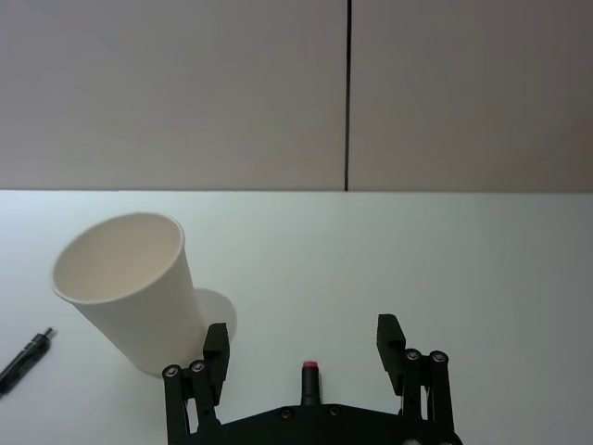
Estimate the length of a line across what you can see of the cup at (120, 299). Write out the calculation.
True size ≈ 7.7 cm
Edges: (78, 310), (192, 283)
Size in pixels = √((192 − 78)² + (310 − 283)²) = 117 px
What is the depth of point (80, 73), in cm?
41.7
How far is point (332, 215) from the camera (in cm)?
44.8
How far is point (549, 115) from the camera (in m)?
0.381
